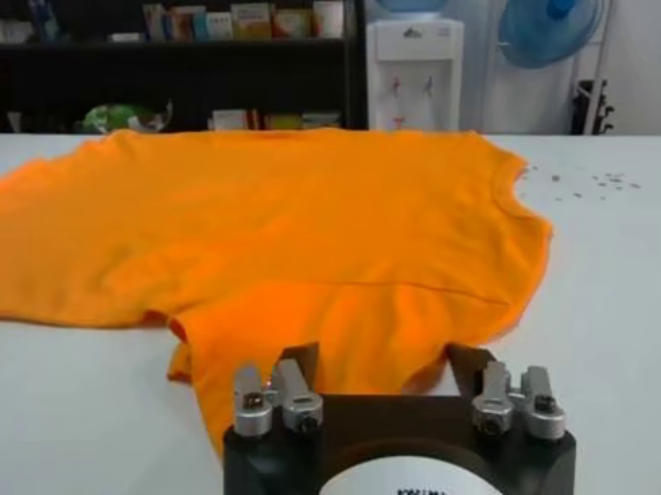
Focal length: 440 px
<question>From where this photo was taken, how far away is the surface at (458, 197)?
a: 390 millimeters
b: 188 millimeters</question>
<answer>a</answer>
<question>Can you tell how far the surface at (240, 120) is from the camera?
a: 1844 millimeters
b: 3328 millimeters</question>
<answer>a</answer>
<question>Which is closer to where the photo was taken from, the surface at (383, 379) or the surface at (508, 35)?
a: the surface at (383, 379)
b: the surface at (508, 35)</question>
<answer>a</answer>
